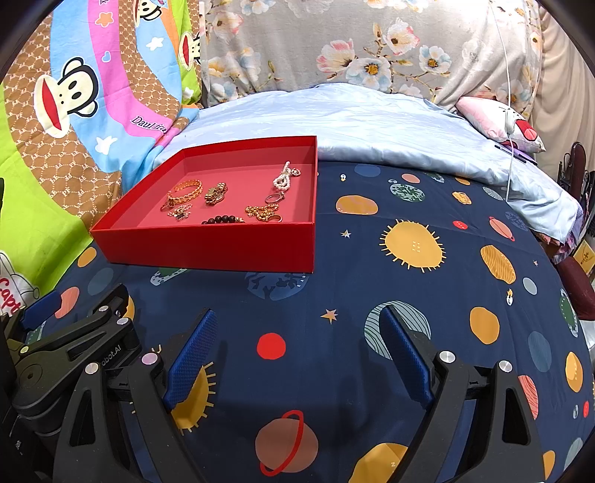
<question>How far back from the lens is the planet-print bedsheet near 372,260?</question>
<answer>0.192 meters</answer>
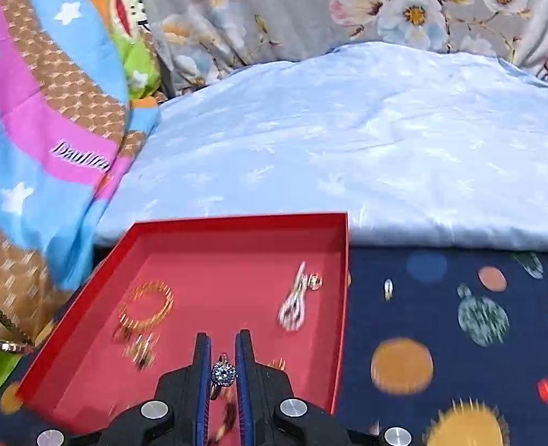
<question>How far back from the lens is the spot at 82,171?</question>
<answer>0.464 meters</answer>
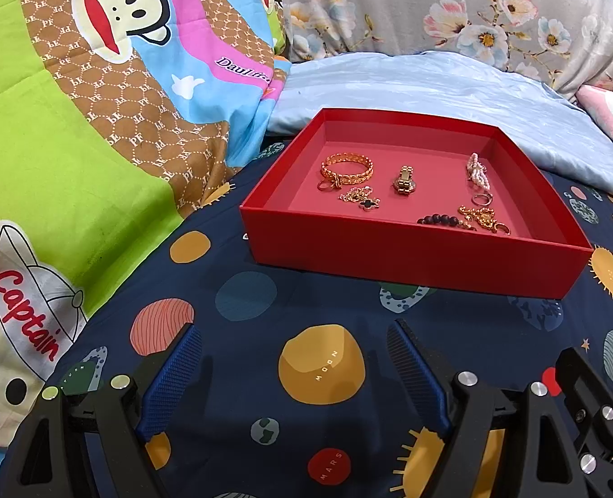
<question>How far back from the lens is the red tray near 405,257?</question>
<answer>0.154 meters</answer>
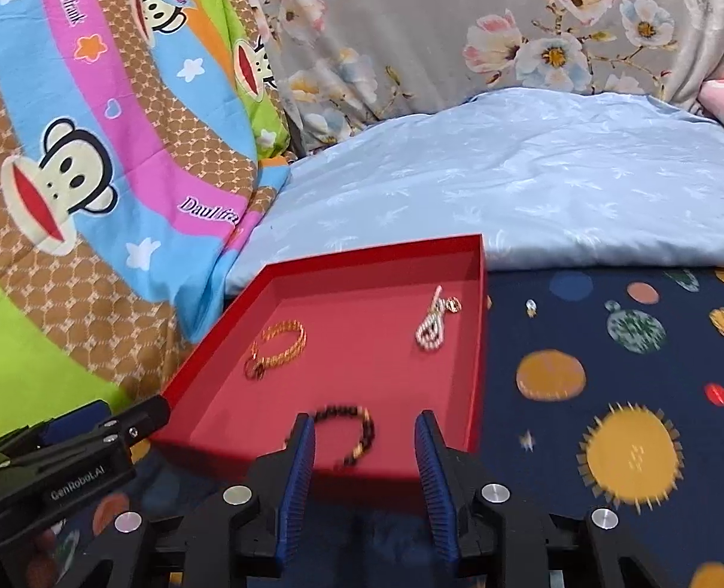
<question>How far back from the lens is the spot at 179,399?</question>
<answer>0.278 meters</answer>
